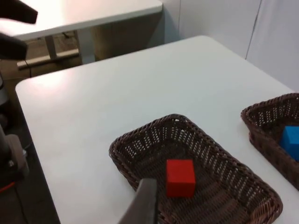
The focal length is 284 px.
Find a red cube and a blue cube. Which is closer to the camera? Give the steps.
Red cube: at (180, 177), depth ≈ 50.6 cm
Blue cube: at (290, 141), depth ≈ 56.9 cm
Compare the depths: 50.6 < 56.9
Closer: red cube
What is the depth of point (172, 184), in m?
0.504
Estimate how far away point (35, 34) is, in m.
1.055
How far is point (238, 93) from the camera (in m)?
0.805
